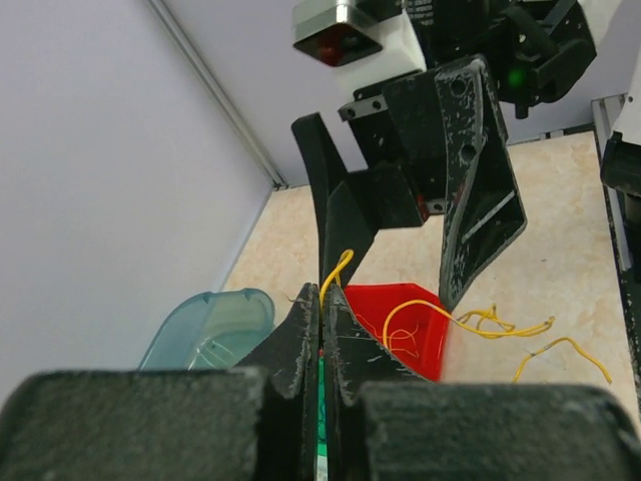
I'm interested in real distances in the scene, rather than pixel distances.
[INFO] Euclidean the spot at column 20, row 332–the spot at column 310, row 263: 19.0 inches
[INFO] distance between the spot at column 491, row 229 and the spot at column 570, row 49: 6.8 inches
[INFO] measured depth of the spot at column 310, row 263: 33.5 inches
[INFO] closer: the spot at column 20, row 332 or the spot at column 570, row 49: the spot at column 570, row 49
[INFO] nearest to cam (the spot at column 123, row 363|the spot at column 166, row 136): the spot at column 123, row 363
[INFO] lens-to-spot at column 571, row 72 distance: 12.4 inches
